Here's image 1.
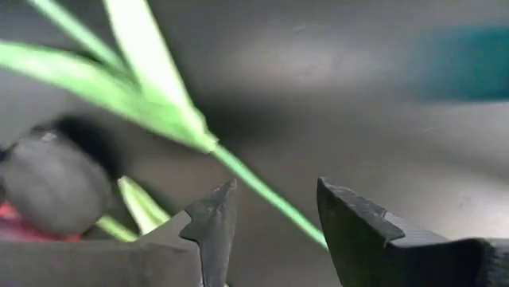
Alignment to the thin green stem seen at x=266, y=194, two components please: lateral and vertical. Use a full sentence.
Aligning the claw with the thin green stem seen at x=266, y=194 in the gripper frame takes 0.003m left and 0.030m down.
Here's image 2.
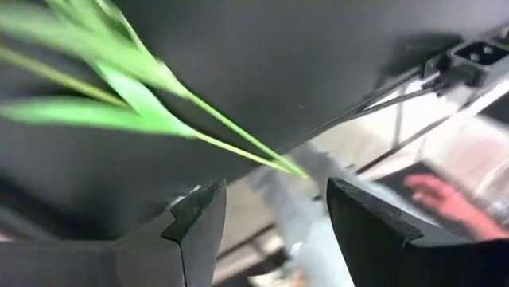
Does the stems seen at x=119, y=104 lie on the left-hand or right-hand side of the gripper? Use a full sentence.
In the photo, the stems seen at x=119, y=104 are found to the left of the gripper.
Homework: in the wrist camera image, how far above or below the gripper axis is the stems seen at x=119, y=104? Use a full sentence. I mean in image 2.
On the wrist cam picture, the stems seen at x=119, y=104 are away from where the fingers aim, vertically, by 0.022m up.
